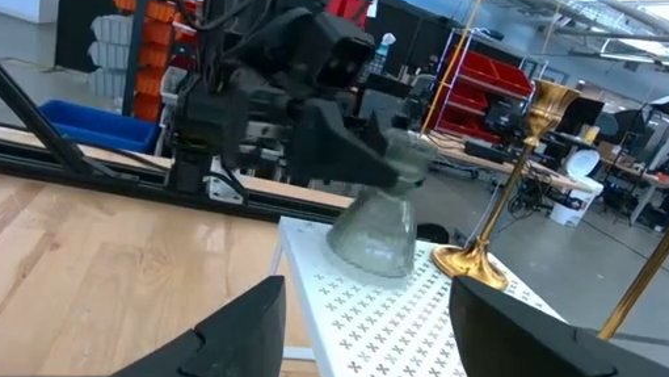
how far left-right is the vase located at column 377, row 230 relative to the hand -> 2.6 cm right
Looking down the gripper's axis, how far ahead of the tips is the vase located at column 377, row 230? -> 18.7 cm
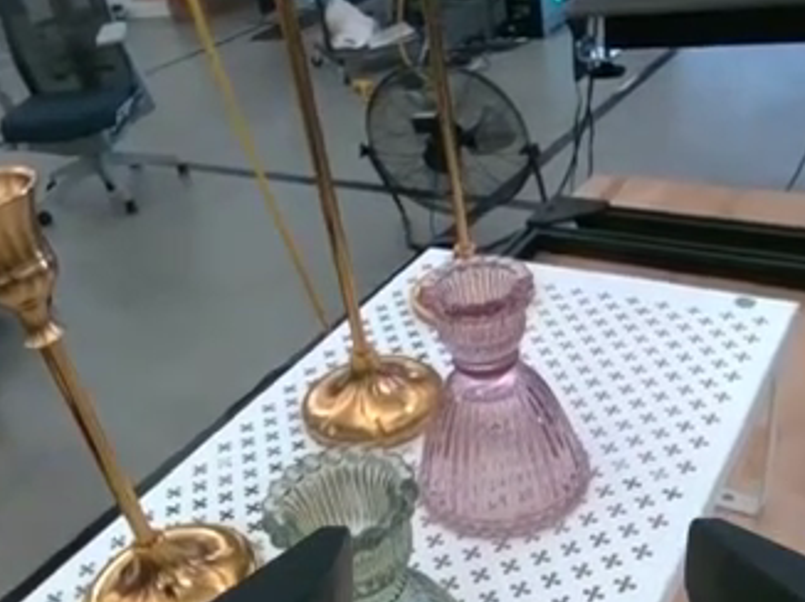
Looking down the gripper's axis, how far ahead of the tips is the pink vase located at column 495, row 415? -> 17.2 cm
